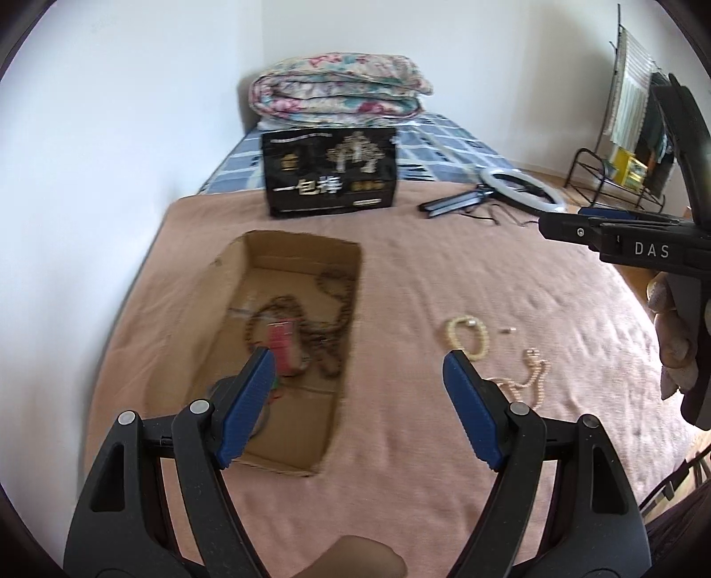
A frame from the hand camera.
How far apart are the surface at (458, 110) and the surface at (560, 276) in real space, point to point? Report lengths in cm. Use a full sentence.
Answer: Measured point to point, the surface at (458, 110) and the surface at (560, 276) are 145.7 cm apart.
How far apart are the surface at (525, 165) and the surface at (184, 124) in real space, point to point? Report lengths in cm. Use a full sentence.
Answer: Measured point to point, the surface at (525, 165) and the surface at (184, 124) are 210.7 cm apart.
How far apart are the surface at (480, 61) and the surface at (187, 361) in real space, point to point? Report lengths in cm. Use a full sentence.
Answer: Measured point to point, the surface at (480, 61) and the surface at (187, 361) are 189.6 cm apart.
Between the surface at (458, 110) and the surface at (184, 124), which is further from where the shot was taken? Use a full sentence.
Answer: Between the surface at (184, 124) and the surface at (458, 110), the more distant from the lens is the surface at (458, 110).
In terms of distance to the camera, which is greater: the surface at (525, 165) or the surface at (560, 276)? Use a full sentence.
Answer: Of the surface at (525, 165) and the surface at (560, 276), the one sitting further away is the surface at (525, 165).
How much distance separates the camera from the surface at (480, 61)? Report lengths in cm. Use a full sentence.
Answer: The z-distance from the camera to the surface at (480, 61) is 112.4 cm.
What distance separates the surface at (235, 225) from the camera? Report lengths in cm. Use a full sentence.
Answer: The camera is separated from the surface at (235, 225) by 45.1 cm.
